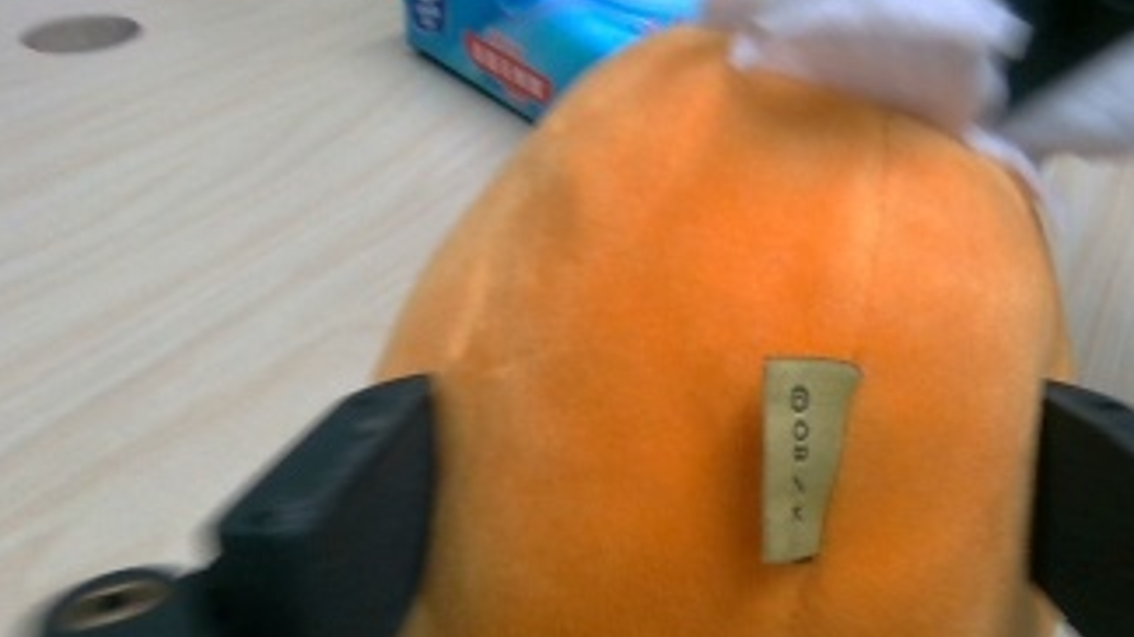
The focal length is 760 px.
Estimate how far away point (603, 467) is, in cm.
7.9
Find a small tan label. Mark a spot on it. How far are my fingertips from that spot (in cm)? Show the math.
Where the fingertips would meet: at (719, 418), depth ≈ 11.4 cm
Small tan label: at (810, 460), depth ≈ 7.6 cm
Forward = object depth - fingertip depth = 7.6 - 11.4 = -3.8 cm
Right of the fingertips ≈ 0.6 cm
Down from the fingertips ≈ 0.2 cm
Distance = sqrt(forward^2 + right^2 + down^2) = sqrt((-3.8)^2 + 0.6^2 + 0.2^2) = 3.9 cm
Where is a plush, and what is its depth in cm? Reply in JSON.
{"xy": [684, 246], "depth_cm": 8.2}
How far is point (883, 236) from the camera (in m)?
0.090
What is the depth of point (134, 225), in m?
0.261
